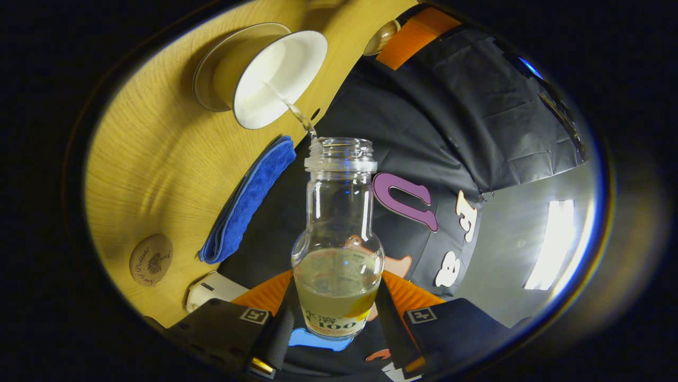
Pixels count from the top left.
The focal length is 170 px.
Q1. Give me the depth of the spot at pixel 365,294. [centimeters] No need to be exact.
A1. 9 centimeters

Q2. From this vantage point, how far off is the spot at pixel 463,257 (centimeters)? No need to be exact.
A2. 74 centimeters

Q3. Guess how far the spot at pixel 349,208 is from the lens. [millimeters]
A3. 92 millimeters

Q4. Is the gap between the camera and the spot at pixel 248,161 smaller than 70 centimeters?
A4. yes

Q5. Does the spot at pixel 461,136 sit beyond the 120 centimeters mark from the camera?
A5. no

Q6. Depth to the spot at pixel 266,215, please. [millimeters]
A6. 471 millimeters

